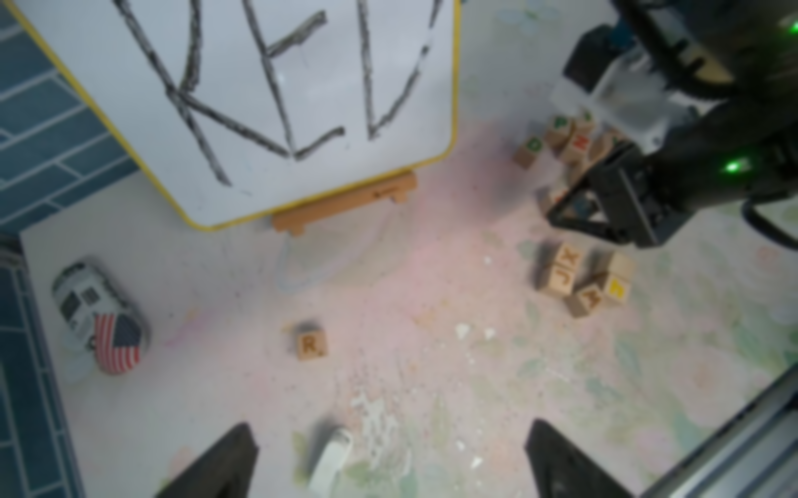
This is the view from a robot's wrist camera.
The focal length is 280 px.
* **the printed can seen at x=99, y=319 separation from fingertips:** 44cm.
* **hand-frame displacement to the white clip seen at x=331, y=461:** 6cm to the left, 22cm down, 12cm forward.
